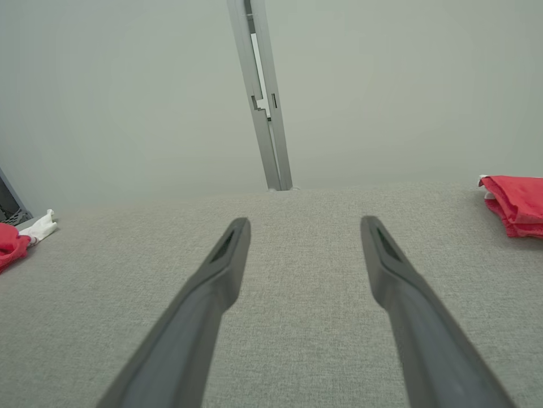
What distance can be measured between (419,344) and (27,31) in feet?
3.612

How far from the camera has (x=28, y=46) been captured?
782 mm

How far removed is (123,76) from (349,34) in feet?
1.950

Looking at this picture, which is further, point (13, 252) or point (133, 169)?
point (133, 169)

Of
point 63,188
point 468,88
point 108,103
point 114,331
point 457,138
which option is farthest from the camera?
point 63,188

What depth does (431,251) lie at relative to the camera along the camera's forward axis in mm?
284

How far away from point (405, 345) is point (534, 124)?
83.3 cm

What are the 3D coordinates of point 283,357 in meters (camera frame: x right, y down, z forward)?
(0.009, 0.120, 0.219)

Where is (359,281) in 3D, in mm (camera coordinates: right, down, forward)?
(86, 75, 268)

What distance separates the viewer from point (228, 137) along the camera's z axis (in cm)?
79.0

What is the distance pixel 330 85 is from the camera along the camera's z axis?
0.666 meters

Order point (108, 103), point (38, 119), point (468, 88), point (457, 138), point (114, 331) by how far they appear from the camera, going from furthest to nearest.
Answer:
point (38, 119) > point (108, 103) > point (457, 138) > point (468, 88) > point (114, 331)

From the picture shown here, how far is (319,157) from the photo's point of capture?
760 mm

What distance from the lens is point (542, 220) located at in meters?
0.240

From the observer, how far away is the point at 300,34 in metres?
0.629

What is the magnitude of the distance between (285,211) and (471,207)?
255mm

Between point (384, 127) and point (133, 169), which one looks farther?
point (133, 169)

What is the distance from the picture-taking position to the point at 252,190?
85.2 centimetres

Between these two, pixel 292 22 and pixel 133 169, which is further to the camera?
pixel 133 169

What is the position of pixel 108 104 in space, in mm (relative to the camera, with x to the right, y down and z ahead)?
(-460, -281, 819)

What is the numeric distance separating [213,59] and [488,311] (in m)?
0.732

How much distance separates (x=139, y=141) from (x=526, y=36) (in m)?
1.002

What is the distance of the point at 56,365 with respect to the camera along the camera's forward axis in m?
0.258
